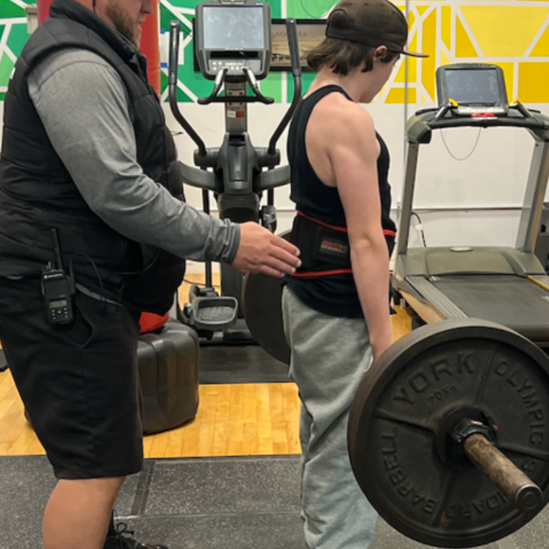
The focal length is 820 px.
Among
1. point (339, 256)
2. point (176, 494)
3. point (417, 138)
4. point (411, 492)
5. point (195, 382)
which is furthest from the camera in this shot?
point (417, 138)

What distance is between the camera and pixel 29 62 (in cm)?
160

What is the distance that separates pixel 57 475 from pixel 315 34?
15.6 feet

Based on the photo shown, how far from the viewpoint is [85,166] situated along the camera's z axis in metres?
1.56

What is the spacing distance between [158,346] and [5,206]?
1549 mm

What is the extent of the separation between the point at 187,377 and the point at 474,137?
3.68m

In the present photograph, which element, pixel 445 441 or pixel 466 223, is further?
pixel 466 223

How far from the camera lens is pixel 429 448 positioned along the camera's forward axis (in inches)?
61.2

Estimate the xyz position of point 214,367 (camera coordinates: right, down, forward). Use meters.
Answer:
(-0.31, 0.48, 4.20)

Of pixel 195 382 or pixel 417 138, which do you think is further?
pixel 417 138

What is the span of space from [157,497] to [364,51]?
1.66 metres

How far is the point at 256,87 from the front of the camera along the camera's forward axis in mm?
4090

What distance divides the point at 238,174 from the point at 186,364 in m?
1.20

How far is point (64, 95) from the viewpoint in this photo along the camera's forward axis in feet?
5.10

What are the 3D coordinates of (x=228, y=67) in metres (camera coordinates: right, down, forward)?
(-0.23, -1.04, 4.15)

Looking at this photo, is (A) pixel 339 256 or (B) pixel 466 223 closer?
(A) pixel 339 256

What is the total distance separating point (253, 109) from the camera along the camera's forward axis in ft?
19.7

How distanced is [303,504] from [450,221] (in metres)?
4.56

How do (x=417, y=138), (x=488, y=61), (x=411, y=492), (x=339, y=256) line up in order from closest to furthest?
(x=411, y=492) → (x=339, y=256) → (x=417, y=138) → (x=488, y=61)

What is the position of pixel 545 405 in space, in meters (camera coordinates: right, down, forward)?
(0.52, 0.25, 1.58)

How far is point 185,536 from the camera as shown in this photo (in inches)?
97.8

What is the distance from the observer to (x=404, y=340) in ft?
4.89

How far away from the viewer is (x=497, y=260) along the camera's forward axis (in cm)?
531
